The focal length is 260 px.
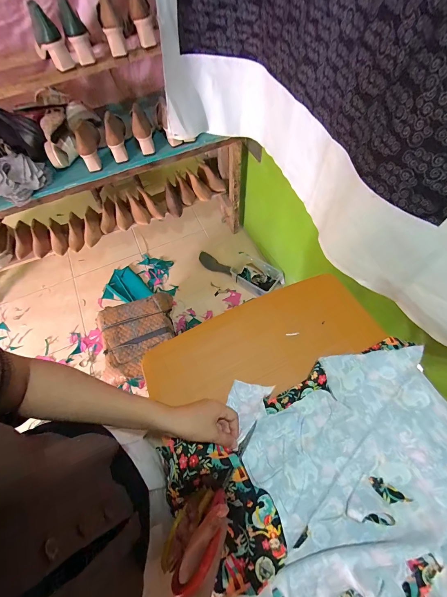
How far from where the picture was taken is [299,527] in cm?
37.9

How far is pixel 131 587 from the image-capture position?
0.25 metres

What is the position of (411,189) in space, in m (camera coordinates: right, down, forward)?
(0.335, -0.193, 0.474)

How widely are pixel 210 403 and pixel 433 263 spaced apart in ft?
1.66

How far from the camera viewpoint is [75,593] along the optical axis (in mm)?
181

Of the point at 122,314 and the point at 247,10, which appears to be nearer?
the point at 247,10

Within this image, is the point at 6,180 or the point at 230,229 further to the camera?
the point at 230,229

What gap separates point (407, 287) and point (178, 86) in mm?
894

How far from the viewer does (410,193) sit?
0.48 meters

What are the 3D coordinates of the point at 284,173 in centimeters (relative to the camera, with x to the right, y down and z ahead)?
(20.4, -41.7, 88.4)

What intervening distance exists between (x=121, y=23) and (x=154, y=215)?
68.7 cm

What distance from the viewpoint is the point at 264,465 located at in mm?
396

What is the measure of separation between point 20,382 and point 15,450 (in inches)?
5.27

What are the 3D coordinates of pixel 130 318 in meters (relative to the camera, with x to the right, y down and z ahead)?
(-0.374, 0.079, 1.038)

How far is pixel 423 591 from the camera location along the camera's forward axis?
0.35 metres

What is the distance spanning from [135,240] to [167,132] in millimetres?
685

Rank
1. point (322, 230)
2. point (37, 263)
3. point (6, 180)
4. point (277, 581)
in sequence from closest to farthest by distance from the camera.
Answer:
point (277, 581) → point (322, 230) → point (6, 180) → point (37, 263)

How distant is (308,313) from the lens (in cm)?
55.2

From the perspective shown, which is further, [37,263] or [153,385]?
[37,263]

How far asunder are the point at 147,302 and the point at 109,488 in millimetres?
834

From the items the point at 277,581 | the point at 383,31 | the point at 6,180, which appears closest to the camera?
the point at 277,581

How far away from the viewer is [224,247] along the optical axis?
149.8 centimetres

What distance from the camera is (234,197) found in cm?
128.1
